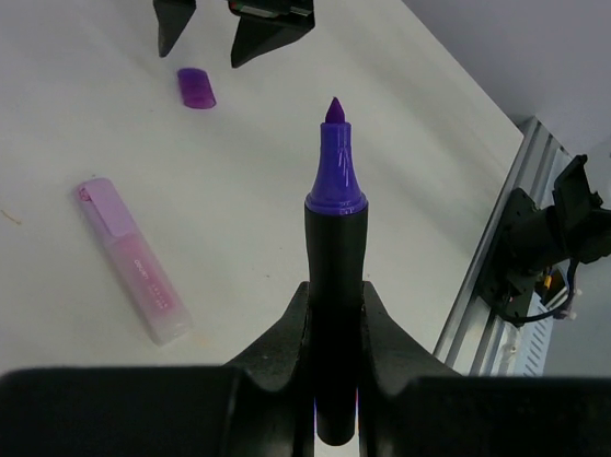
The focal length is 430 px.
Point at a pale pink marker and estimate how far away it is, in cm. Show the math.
Pixel: (168, 318)
Edges: (92, 180), (175, 335)
Size in pixels = √((175 − 92)² + (335 − 180)²) = 176 px
Actual size ≈ 11.4 cm
Depth = focal length × actual size / size in pixels = 430 × 11.4 / 176 = 27.9 cm
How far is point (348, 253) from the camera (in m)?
0.109
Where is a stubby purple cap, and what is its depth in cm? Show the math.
Pixel: (195, 85)
Edges: (189, 68), (201, 108)
Size in pixels = √((201 − 189)² + (108 − 68)²) = 42 px
Actual size ≈ 3.6 cm
Depth = focal length × actual size / size in pixels = 430 × 3.6 / 42 = 36.9 cm
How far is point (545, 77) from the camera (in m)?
0.670
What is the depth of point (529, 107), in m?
0.712
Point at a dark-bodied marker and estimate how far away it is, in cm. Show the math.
Pixel: (336, 202)
Edges: (310, 271), (361, 271)
Size in pixels = 361 − 310 = 51 px
Actual size ≈ 1.3 cm
Depth = focal length × actual size / size in pixels = 430 × 1.3 / 51 = 11.0 cm
